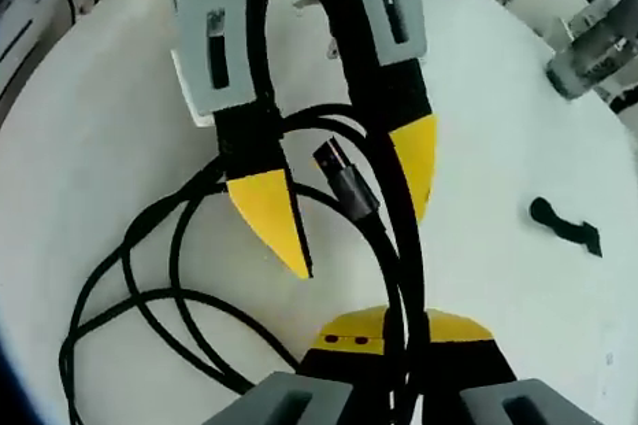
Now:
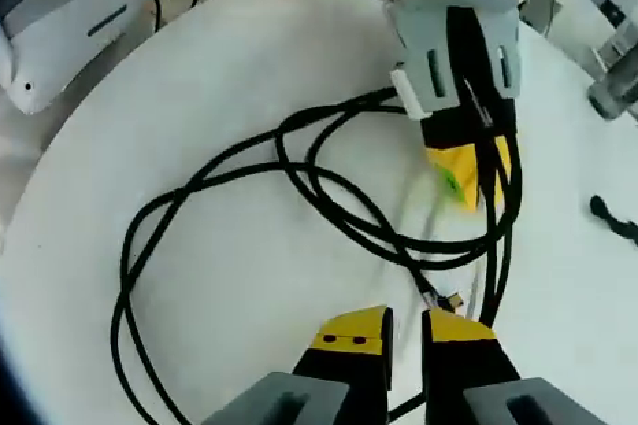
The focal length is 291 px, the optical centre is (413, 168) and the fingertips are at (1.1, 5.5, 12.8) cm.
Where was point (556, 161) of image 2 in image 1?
[491, 152]
